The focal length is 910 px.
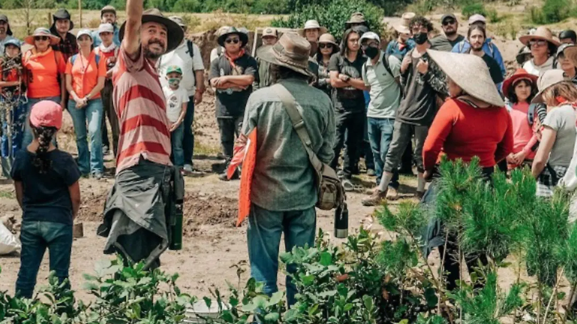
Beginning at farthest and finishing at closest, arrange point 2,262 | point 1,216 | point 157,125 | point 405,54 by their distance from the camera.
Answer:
point 405,54, point 1,216, point 2,262, point 157,125

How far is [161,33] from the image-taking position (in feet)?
17.8

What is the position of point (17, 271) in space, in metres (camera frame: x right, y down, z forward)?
(-2.22, 0.90, 7.42)

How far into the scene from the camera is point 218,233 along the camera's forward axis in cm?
894

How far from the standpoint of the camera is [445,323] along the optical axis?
4321 mm

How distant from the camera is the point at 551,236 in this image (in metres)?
3.66

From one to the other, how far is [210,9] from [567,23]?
15119mm

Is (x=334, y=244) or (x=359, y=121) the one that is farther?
(x=359, y=121)

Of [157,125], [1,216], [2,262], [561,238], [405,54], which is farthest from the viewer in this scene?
[405,54]

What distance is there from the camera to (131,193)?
524 cm

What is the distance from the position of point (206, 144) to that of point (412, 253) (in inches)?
390

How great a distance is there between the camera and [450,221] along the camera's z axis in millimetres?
4350

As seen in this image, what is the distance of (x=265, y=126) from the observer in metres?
5.29

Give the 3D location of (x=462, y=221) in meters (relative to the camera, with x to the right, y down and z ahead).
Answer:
(0.81, 0.28, 4.27)

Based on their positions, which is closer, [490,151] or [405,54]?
[490,151]

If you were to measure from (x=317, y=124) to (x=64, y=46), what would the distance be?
23.1 feet

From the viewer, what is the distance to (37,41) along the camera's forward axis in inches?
424

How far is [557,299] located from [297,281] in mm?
1242

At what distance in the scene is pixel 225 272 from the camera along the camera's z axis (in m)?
7.60

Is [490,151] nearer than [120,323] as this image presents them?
No

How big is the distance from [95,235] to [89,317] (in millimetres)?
4531

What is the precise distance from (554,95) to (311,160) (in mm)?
2184

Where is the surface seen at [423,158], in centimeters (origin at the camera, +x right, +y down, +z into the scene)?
(88, -3, 594)
